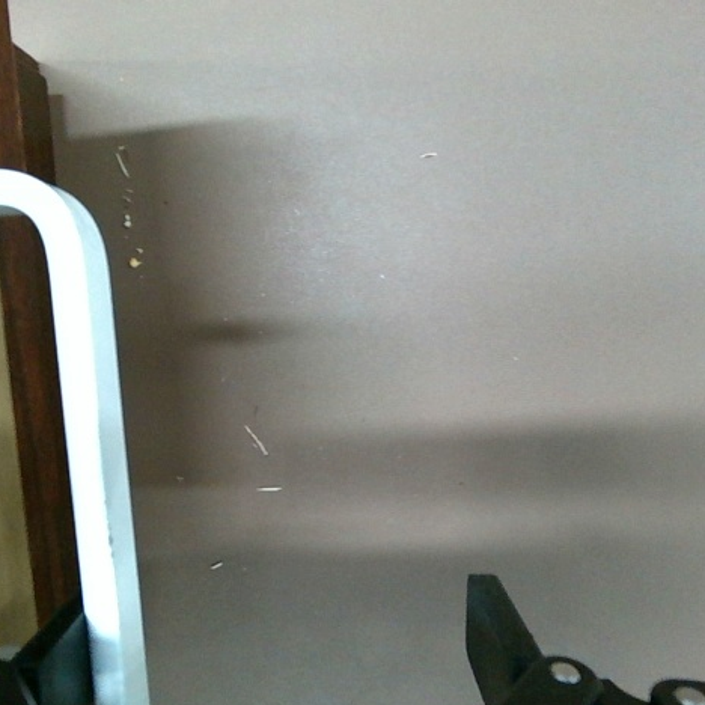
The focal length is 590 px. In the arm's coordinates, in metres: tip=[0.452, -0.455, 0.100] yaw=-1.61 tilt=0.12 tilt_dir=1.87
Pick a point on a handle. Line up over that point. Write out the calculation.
Handle: at (89, 424)
Going straight down, the gripper lands at: (336, 472)
Gap right in the image ≈ -0.035 m
Gap up in the image ≈ 0.057 m
Image right, in the arm's axes = (cos(yaw), sin(yaw)) = (cos(-1.61), sin(-1.61)) = (-0.039, -0.999)
Image up, in the arm's axes = (-sin(yaw), cos(yaw)) = (0.999, -0.039)
Move = gap right × image right + gap up × image up = -0.035 × (-0.039, -0.999) + 0.057 × (0.999, -0.039) = (0.058, 0.033) m
New position = tip + move = (0.452, -0.455) + (0.058, 0.033) = (0.510, -0.422) m
Distance to move = √(0.058² + 0.033²) = 0.067 m
Lined up before moving (within 0.02 m)? 0.067 ≥ 0.02, so no
